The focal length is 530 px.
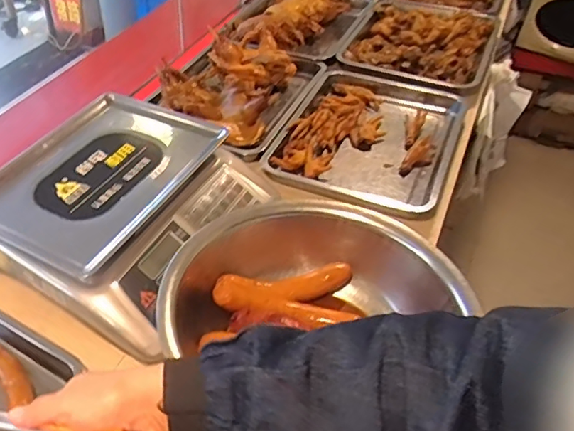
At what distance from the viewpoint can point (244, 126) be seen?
950 mm

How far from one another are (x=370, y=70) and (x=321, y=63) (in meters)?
0.104

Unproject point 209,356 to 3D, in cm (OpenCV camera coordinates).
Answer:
(-5.8, 10.5, 39.3)

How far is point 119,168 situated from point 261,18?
63.7 centimetres

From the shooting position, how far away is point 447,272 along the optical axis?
2.163 feet

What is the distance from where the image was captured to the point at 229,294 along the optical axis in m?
0.634

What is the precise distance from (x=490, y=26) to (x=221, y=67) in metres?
0.708

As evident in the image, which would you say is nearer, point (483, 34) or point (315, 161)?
point (315, 161)

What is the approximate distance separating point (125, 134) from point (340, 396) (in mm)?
573

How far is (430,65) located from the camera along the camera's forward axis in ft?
4.014

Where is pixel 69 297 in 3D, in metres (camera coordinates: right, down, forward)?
(-0.265, 0.101, 0.618)

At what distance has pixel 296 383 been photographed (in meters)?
0.366

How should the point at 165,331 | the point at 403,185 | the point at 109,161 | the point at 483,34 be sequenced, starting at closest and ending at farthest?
1. the point at 165,331
2. the point at 109,161
3. the point at 403,185
4. the point at 483,34

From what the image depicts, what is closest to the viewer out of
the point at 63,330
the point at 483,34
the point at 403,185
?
the point at 63,330

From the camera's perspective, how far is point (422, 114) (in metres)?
1.109

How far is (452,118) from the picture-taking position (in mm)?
1112

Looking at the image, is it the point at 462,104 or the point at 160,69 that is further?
the point at 462,104

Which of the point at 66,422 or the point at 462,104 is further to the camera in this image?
the point at 462,104

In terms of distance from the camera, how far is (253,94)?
1009mm

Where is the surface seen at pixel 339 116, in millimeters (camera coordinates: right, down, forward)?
(97, -191, 1057)

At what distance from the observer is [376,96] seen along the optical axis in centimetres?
112.9

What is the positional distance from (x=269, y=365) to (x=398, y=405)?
0.086 m

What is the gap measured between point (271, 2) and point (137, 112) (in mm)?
773
